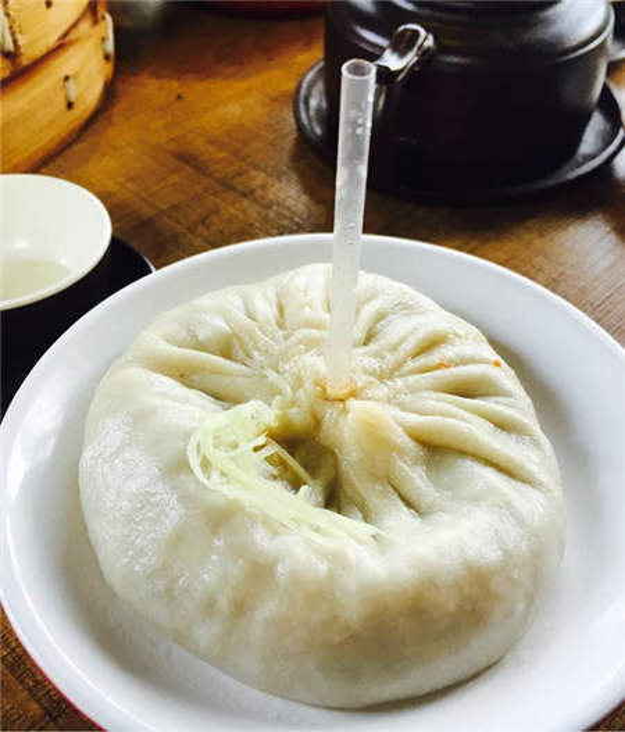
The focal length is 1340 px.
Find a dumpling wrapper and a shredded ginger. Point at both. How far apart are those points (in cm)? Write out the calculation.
Dumpling wrapper: pixel (367, 466), depth ≈ 35.2 cm
Shredded ginger: pixel (256, 477), depth ≈ 34.4 cm
Offset in the image plane ≈ 2.9 cm
Depth offset = 35.2 − 34.4 = 0.8 cm
Distance = √(offset in the image plane² + depth offset²) = √(2.9² + 0.8²) = 3.0 cm
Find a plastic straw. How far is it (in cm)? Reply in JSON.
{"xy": [349, 217], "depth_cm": 34.4}
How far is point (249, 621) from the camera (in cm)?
32.2
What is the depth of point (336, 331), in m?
0.356
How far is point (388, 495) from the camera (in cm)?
35.0
